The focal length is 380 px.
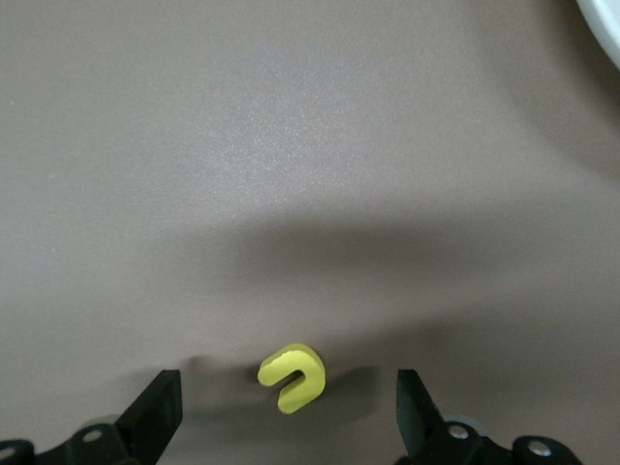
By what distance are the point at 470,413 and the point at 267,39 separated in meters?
0.175

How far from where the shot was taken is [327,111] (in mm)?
149

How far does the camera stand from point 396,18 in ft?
0.473

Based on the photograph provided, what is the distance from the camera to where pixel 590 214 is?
5.89 inches

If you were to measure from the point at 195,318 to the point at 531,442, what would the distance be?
125 mm

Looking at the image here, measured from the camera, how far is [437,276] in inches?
6.06

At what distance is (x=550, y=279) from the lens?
0.153m

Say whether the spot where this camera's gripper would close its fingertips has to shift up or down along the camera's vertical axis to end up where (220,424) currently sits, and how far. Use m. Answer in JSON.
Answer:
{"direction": "down", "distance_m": 0.020}

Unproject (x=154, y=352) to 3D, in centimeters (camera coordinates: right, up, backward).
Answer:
(-6.8, -5.0, -16.1)

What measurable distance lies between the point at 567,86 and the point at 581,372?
0.383 feet

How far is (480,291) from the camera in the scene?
0.154 meters

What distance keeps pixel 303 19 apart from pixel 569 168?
0.394 feet

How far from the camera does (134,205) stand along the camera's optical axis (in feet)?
0.509

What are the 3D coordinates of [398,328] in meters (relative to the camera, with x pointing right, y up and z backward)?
(0.036, -0.038, -0.157)

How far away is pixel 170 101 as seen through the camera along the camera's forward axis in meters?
0.150

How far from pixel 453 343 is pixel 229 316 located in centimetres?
9.5

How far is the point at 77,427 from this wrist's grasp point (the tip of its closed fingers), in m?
0.097

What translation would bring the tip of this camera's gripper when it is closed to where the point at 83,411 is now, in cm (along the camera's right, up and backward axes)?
(-9.1, -1.5, -0.1)

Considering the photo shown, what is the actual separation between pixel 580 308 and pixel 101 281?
201 mm

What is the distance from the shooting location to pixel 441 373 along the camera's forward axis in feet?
0.518

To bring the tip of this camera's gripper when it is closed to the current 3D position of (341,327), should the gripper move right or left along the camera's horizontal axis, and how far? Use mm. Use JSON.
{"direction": "right", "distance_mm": 22}

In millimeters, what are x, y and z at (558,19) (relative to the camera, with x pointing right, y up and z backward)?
(94, 83, -143)
